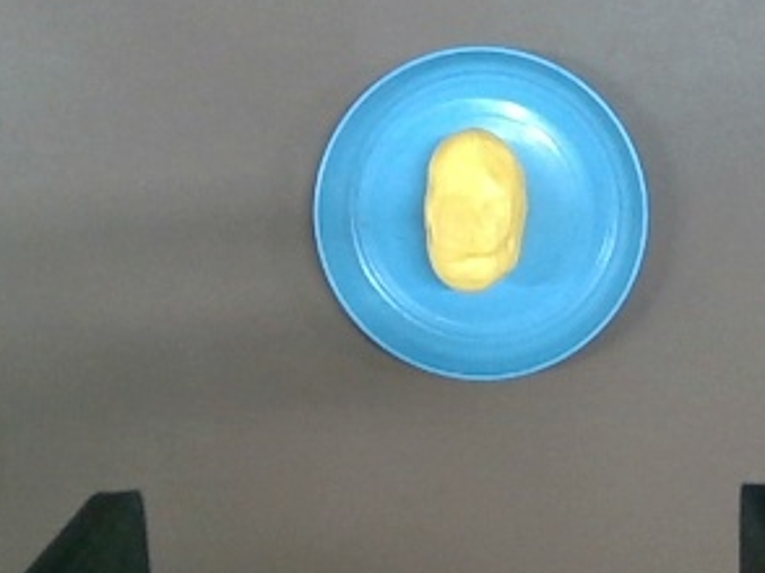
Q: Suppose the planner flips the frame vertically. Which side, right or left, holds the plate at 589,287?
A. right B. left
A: A
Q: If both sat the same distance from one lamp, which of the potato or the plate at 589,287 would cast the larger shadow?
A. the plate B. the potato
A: A
